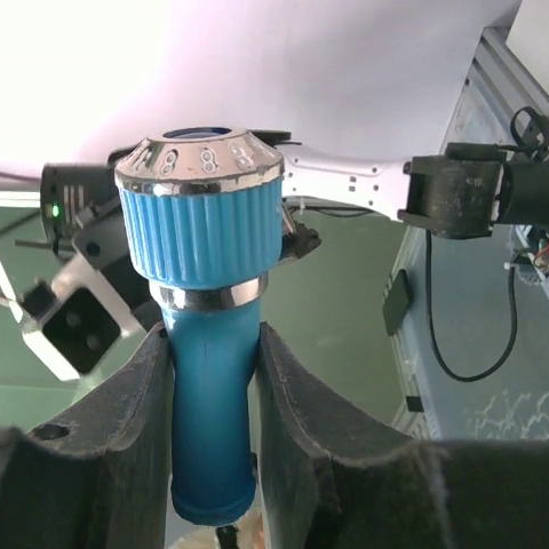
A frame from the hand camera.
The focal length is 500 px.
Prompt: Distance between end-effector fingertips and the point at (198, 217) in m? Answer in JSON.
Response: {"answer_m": 0.057}

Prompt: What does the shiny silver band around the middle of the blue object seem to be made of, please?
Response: It seems to be made of metal, or a metal-look plastic.

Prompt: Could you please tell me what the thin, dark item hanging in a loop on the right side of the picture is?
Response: A black cable

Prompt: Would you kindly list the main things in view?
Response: In view are a blue object with silver bands, dark gripper fingers, robot arms, a black cable, a green surface and a pale wall.

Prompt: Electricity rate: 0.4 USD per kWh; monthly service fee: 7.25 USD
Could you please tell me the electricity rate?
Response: 0.4 USD per kWh

